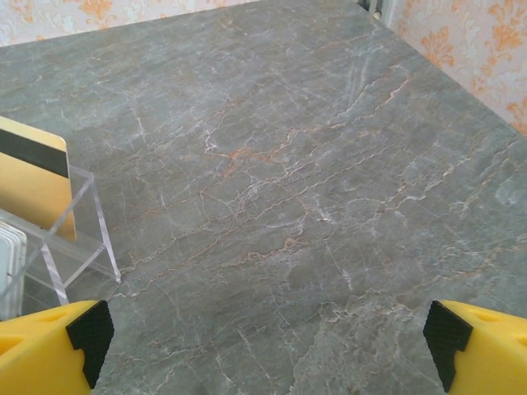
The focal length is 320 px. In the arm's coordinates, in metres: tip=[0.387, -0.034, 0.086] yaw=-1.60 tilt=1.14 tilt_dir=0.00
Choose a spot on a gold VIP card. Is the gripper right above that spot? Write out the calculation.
Gold VIP card: at (35, 185)
Going straight down, the gripper lands at: (277, 368)
Gap right in the image ~ -0.114 m
Gap up in the image ~ 0.070 m
Image right, in the arm's axes = (cos(yaw), sin(yaw)) = (cos(-1.60), sin(-1.60)) = (-0.029, -1.000)
Image up, in the arm's axes = (-sin(yaw), cos(yaw)) = (1.000, -0.029)
Move = gap right * image right + gap up * image up = -0.114 * (-0.029, -1.000) + 0.070 * (1.000, -0.029) = (0.073, 0.112) m
New position = tip + move = (0.387, -0.034) + (0.073, 0.112) = (0.460, 0.078) m
Length of the move = sqrt(0.073**2 + 0.112**2) = 0.134 m
Lined up (within 0.02 m)? 0.134 >= 0.02, so no
